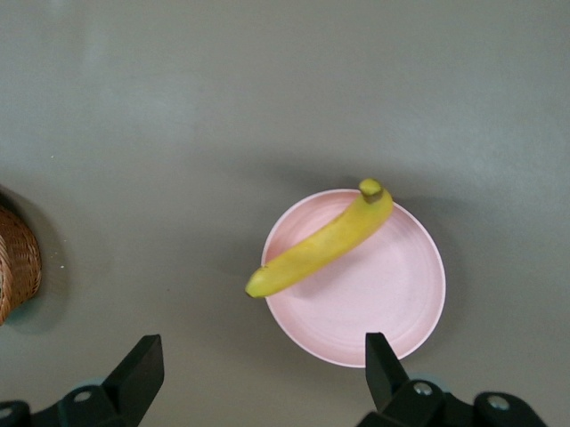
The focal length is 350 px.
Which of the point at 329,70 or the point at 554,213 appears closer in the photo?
the point at 554,213

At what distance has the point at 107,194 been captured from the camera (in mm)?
511

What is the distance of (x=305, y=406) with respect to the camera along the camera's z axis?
17.14 inches

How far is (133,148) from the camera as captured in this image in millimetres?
483

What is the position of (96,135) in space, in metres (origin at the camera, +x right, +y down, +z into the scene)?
(-0.281, -0.117, 0.505)

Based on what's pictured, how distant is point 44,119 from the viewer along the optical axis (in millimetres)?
539

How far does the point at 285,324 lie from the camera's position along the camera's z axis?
1.346 feet

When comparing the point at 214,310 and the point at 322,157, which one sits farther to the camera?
the point at 214,310

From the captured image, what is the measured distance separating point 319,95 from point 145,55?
0.822 ft

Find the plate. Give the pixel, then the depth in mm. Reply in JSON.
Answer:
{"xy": [374, 303], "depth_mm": 381}

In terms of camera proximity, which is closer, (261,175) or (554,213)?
(554,213)

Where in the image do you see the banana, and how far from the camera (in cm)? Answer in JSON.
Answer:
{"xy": [321, 242], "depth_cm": 35.0}

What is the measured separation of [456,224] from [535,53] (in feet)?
0.551

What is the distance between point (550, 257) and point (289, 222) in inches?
10.12

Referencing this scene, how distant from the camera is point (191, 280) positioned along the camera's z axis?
1.560ft

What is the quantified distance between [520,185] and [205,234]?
360 mm

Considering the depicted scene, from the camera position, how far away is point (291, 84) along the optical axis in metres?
0.390

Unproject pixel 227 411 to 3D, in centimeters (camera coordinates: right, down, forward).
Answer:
(-8.4, 27.7, 48.1)

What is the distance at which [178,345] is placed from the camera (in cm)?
49.8
